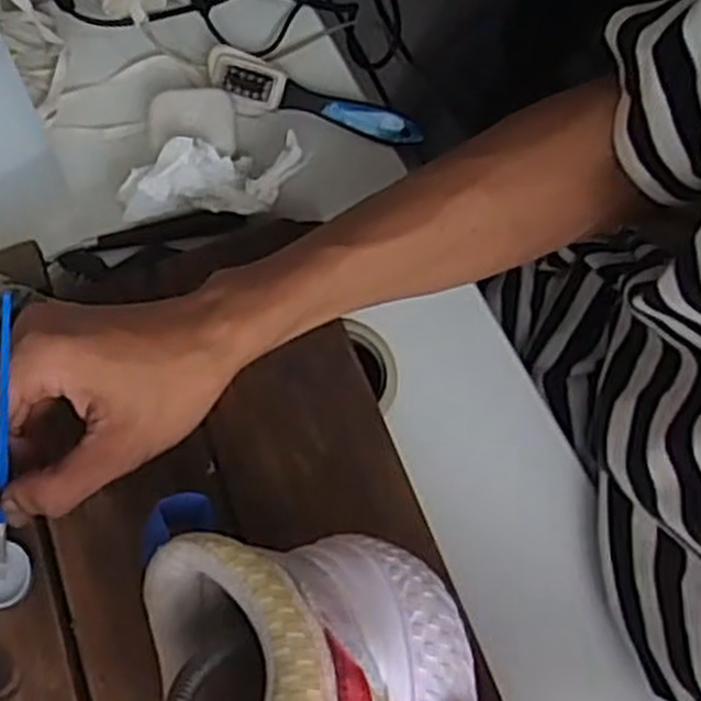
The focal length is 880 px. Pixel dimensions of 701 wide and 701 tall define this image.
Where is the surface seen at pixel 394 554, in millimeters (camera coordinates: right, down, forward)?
(15, 79, 366)

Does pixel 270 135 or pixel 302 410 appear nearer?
pixel 302 410

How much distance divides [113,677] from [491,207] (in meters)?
0.29

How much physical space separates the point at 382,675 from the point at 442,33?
0.98 m

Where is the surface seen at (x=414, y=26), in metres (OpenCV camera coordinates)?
(0.081, -0.428, 1.133)

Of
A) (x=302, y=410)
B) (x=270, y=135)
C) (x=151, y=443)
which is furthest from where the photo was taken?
(x=270, y=135)

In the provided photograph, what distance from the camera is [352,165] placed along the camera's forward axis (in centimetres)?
56.6

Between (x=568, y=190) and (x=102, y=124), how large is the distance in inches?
11.76

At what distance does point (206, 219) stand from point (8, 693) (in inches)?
10.87

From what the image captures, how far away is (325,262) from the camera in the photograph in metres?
0.41

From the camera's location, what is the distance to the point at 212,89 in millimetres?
536

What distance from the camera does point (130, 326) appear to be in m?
0.38

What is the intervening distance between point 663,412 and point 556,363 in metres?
0.14

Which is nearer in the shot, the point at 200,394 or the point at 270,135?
the point at 200,394

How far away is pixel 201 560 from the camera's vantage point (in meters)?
0.34

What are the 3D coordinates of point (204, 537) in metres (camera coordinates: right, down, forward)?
(-0.057, 0.070, 0.340)

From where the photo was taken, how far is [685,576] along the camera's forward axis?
0.44m

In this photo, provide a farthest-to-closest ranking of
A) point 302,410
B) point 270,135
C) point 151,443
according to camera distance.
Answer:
point 270,135 → point 302,410 → point 151,443

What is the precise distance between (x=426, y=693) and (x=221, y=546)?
0.09m

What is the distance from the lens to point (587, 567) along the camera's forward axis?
54.6cm

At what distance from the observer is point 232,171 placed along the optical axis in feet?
1.69

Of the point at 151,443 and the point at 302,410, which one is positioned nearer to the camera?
the point at 151,443

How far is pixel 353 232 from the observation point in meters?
0.42
